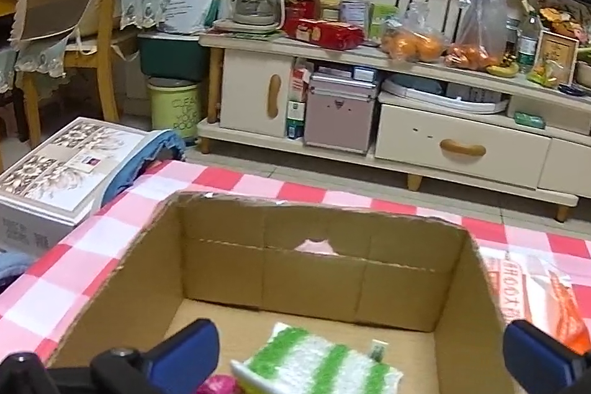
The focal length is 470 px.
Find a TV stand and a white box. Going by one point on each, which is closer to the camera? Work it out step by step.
TV stand: at (560, 165), depth ≈ 127.4 cm
White box: at (43, 197), depth ≈ 43.0 cm
Compare the depths: 43.0 < 127.4
Closer: white box
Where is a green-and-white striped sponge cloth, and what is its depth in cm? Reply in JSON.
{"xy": [322, 387], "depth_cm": 21.1}
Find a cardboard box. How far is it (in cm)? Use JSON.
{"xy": [353, 278], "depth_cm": 31.7}
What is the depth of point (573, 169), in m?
1.271
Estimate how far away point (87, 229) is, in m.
0.386
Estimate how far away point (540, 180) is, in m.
1.304
